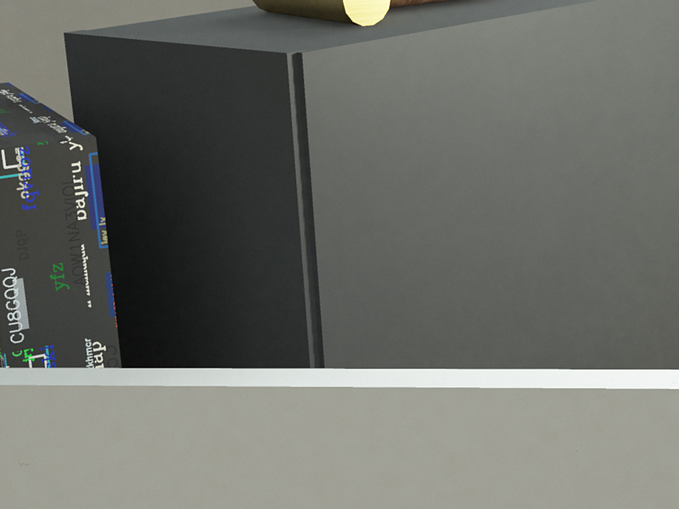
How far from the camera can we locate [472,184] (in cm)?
71.9

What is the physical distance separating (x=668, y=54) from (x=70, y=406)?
1.340 ft

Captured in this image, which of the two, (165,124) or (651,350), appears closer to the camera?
(165,124)

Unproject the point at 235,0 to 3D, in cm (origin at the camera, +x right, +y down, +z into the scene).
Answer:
(-31.1, -75.9, 429.1)

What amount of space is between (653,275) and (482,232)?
152 mm

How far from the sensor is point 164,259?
2.449ft

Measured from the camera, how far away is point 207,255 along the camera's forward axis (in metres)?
0.715

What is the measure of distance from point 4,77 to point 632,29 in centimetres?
336.4

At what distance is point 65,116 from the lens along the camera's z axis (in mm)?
4067

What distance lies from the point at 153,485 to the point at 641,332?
0.355m

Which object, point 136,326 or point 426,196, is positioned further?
point 136,326

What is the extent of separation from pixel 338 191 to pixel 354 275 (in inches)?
1.66

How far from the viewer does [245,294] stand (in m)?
0.698

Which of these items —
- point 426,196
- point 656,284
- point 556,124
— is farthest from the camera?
point 656,284

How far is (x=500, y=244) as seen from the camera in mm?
740

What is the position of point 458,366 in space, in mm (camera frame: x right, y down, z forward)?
(61, 57, 734)

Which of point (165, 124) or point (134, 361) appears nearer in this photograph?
point (165, 124)

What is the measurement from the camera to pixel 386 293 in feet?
2.268

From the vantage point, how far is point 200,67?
2.243ft

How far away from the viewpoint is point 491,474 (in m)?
0.559

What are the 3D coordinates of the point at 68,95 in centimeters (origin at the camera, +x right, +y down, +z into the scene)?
(-76.6, -44.8, 406.0)

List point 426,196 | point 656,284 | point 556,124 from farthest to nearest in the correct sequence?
point 656,284, point 556,124, point 426,196

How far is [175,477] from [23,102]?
256mm
